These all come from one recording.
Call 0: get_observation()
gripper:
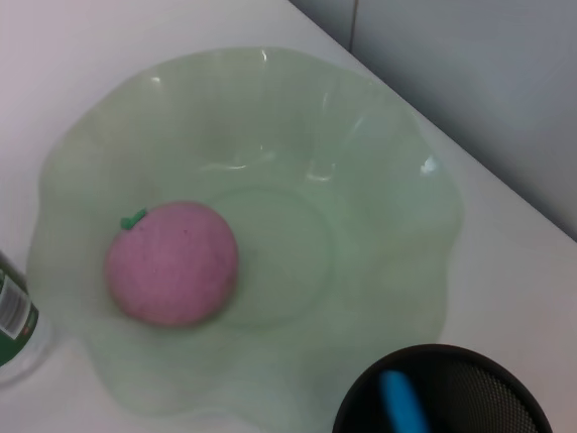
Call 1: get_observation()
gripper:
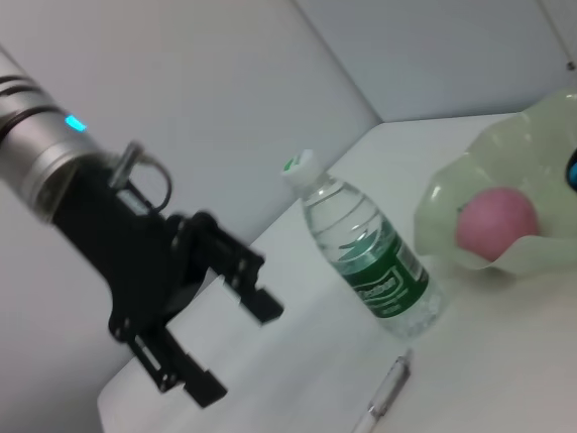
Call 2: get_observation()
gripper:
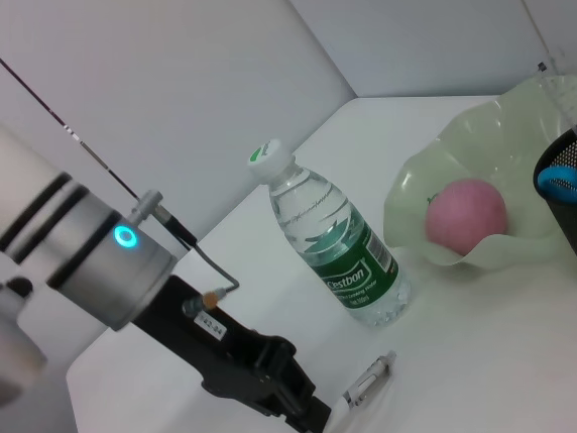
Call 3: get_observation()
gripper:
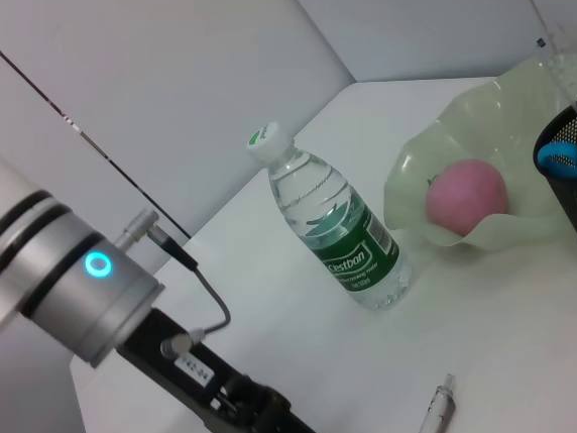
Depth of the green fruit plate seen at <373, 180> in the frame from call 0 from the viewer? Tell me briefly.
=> Somewhere near 36.2 cm.
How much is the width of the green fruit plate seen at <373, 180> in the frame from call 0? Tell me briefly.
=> 21.5 cm wide.
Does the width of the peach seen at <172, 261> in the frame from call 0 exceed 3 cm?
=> yep
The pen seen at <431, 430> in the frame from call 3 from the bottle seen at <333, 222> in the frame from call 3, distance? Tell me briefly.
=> That's roughly 16.6 cm.
